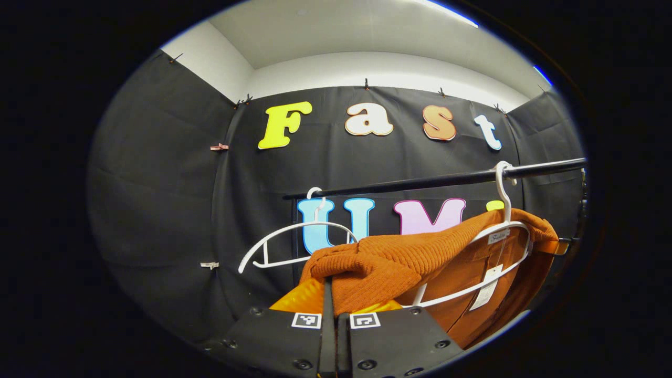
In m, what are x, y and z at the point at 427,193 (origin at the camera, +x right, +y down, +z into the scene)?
(0.397, 0.009, 0.649)

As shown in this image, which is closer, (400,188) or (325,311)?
(325,311)

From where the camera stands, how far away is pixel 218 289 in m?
0.597

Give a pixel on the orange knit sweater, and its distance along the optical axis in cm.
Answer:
(399, 257), 10.6 cm

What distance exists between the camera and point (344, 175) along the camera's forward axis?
0.771 metres

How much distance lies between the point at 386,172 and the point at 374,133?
0.798ft

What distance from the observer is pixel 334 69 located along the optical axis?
41.74 inches

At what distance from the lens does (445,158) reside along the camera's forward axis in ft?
2.259

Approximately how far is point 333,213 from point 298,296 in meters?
0.622

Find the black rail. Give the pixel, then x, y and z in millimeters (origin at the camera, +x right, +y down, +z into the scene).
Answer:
[446, 181], at (163, -18, 209)

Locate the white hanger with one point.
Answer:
[501, 190]

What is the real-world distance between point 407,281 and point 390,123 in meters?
0.890

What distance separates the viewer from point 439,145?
0.709 m

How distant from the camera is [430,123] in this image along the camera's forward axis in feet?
2.424

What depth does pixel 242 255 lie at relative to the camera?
72.7cm

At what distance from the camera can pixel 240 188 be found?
2.689 feet

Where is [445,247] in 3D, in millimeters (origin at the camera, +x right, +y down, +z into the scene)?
(84, 48, 102)

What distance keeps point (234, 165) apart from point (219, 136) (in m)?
0.289

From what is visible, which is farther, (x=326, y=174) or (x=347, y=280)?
(x=326, y=174)

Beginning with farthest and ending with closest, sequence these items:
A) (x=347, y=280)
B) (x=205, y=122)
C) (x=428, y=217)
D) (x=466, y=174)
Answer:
(x=205, y=122)
(x=428, y=217)
(x=466, y=174)
(x=347, y=280)
